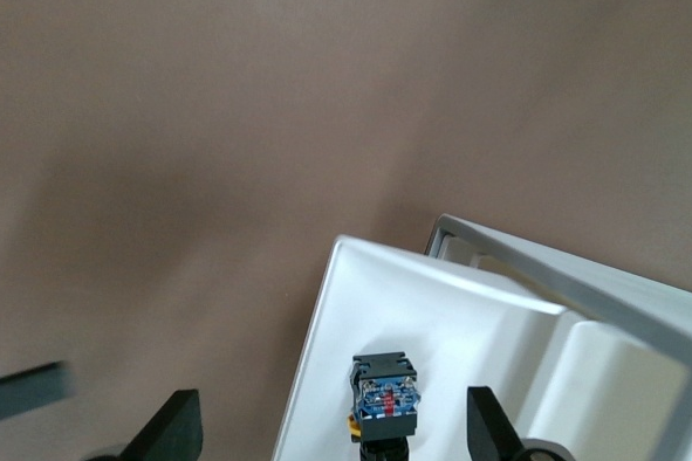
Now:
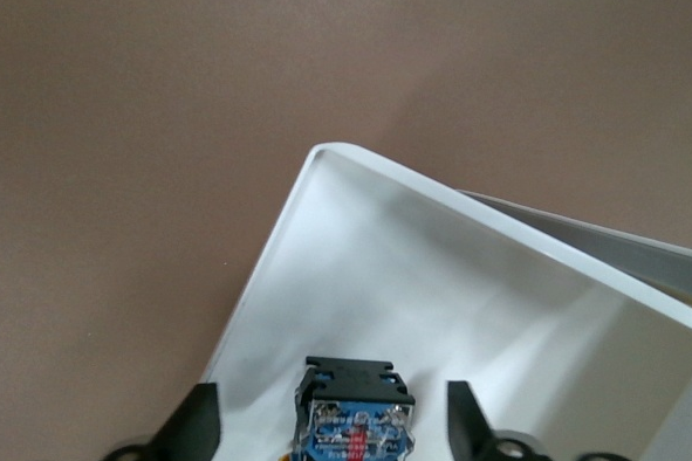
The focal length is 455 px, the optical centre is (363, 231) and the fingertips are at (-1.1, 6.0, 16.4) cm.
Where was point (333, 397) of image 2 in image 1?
[370, 377]
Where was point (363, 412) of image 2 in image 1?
[389, 383]
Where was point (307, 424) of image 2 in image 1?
[359, 394]
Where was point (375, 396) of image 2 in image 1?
[394, 373]
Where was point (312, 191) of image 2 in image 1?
[340, 265]
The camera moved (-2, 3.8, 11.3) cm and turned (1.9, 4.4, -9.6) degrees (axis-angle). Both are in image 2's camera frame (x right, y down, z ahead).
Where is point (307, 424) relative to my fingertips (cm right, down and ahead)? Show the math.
Match in image 1: (359, 394)
Lens distortion: small, but the point shifts too little to triangulate reliably
Depth by eye ≈ 15.2 cm
Right of the camera = (x − centre x) × depth ÷ focal length = (307 − 363) × 15.2 ÷ 455 = -1.9 cm
Down from the camera = (y − centre y) × depth ÷ focal length = (424 − 231) × 15.2 ÷ 455 = 6.4 cm
Offset = (right, down, depth) − fingertips = (-1.9, 6.4, 15.2) − (-1.1, 6.0, 16.4) = (-0.8, 0.4, -1.2) cm
Between the fingers? yes
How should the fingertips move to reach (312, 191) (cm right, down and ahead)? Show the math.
Match in image 1: (340, 265)
Lens distortion: small
Corrected for the turn = (340, 265) rotated by (-1.9, -4.4, 9.6) degrees = (298, 273)
Disparity in y = 273 − 191 = 82 px
Pixels from centre = 273 − 231 = 42 px
Depth = (focal length × move down − pixels from centre × move ahead) ÷ disparity = (455 × 3.8 − 42 × 11.3) ÷ 82 = (1729 − 474.6) ÷ 82 = 1254.4 ÷ 82 = 15.3 cm
Right of the camera = (x − centre x) × depth ÷ focal length = (312 − 363) × 15.3 ÷ 455 = -1.7 cm
Down from the camera = (y − centre y) × depth ÷ focal length = (191 − 231) × 15.3 ÷ 455 = -1.3 cm
Offset = (right, down, depth) − fingertips = (-1.7, -1.3, 15.3) − (-1.1, 6.0, 16.4) = (-0.6, -7.3, -1.1) cm
Between the fingers? no
